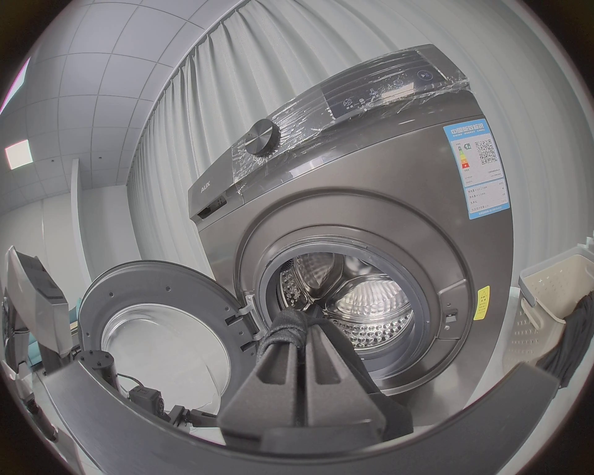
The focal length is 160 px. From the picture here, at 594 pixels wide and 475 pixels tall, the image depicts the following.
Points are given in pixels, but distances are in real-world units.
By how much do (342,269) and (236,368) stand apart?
430 mm

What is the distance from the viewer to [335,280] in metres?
0.565

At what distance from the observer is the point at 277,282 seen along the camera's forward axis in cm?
37.5

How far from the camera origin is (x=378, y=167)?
0.555 feet

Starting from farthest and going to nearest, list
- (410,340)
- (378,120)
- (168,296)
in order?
(168,296) → (410,340) → (378,120)

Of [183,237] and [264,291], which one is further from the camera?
[183,237]

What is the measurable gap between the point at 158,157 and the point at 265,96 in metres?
1.614

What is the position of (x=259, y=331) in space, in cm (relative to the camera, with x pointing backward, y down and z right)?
(-36.1, 23.8, -9.7)

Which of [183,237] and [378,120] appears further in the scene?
[183,237]

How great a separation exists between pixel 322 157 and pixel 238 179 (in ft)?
0.497

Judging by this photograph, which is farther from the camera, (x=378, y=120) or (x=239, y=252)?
(x=239, y=252)

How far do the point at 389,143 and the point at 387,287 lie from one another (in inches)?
18.67

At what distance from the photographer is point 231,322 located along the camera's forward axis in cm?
31.6

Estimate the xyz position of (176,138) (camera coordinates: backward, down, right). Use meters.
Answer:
(-1.170, -0.963, -1.179)

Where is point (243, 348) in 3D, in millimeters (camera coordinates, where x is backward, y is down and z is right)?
(-317, 260, -126)

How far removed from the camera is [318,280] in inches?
24.11

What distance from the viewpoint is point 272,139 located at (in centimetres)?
20.8

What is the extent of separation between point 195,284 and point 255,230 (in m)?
0.170

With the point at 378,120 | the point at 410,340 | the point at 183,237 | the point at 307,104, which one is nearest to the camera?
the point at 378,120

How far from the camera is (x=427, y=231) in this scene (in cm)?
16.3

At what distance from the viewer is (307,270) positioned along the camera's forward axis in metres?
0.628

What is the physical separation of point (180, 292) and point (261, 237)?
205 millimetres

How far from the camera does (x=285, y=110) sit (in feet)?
0.676
